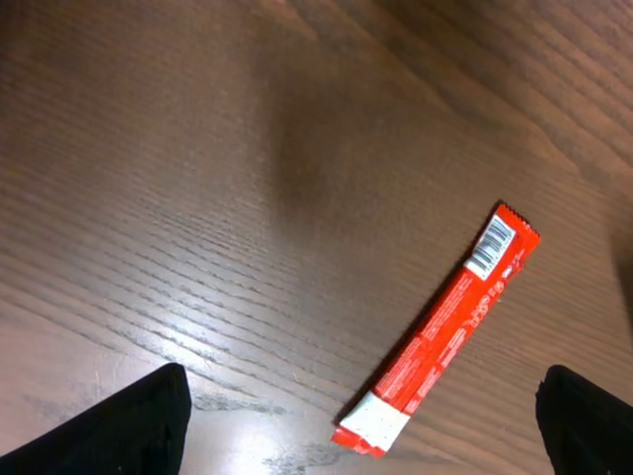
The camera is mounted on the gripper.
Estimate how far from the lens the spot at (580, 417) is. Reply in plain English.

Its depth is about 0.073 m.

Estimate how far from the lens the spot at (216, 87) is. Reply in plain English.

Its depth is about 0.211 m.

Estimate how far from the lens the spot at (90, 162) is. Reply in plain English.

Its depth is about 0.212 m.

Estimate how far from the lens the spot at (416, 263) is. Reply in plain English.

Its depth is about 0.228 m.

